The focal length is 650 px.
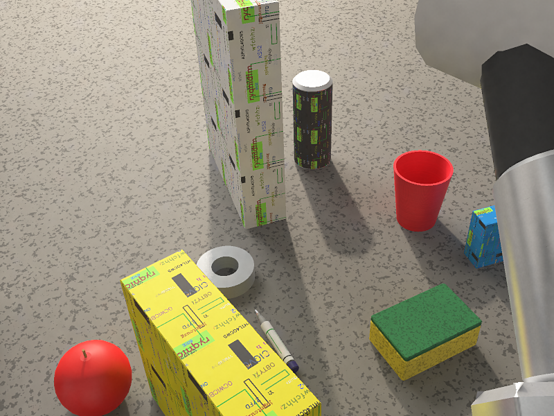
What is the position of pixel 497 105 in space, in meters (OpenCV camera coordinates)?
(0.086, -0.040, 0.252)

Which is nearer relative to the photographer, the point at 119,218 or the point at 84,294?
the point at 84,294

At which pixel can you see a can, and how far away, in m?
[312, 118], 0.860 m

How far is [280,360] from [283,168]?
355 millimetres

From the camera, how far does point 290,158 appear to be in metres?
0.943

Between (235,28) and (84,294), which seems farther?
(84,294)

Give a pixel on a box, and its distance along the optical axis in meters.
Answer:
(244, 102), 0.711 meters

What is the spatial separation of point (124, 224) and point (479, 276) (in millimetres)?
449

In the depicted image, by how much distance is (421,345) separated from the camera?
2.080 ft

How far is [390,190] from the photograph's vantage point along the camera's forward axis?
2.885 ft

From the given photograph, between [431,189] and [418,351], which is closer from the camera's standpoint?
[418,351]

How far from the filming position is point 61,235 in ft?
2.732

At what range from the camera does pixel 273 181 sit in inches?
31.25

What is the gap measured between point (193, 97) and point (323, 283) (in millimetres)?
471

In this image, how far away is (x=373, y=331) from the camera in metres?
0.670

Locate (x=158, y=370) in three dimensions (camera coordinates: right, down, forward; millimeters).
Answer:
(-103, 141, 561)

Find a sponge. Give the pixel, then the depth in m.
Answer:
[424, 331], 0.648 m

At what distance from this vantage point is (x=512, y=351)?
67.1 centimetres

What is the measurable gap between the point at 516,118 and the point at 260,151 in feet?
1.743

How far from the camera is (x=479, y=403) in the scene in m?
0.227
